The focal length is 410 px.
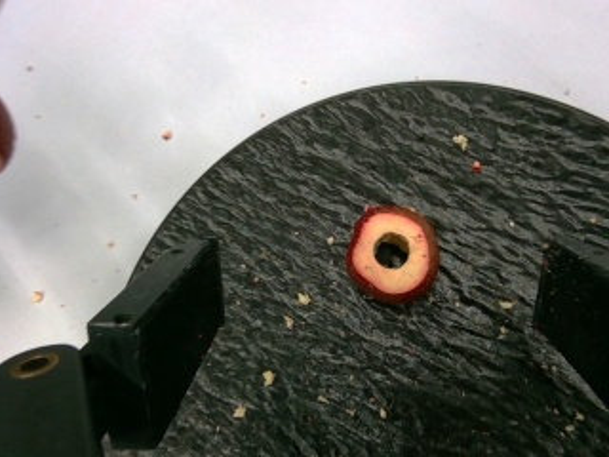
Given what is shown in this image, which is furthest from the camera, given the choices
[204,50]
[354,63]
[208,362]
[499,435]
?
[204,50]

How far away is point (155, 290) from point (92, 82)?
0.192 m

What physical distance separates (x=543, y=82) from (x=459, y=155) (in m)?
0.053

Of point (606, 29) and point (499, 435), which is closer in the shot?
point (499, 435)

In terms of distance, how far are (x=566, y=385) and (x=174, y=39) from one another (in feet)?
0.744

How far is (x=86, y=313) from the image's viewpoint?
0.186m

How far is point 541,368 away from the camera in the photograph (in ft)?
0.387

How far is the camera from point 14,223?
0.699 feet

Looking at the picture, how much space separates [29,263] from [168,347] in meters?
0.165

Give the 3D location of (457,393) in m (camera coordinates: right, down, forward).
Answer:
(0.048, 0.051, 0.125)

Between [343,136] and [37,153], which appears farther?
[37,153]

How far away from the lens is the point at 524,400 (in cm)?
11.8

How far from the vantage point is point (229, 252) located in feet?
0.509

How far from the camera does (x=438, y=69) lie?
0.167m

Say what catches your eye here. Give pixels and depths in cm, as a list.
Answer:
- red-skinned fruit slice [392, 254]: 12.5 cm

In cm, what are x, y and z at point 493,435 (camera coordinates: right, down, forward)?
(5.7, 6.2, 11.9)

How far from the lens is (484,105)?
0.439 ft

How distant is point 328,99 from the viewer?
0.151m
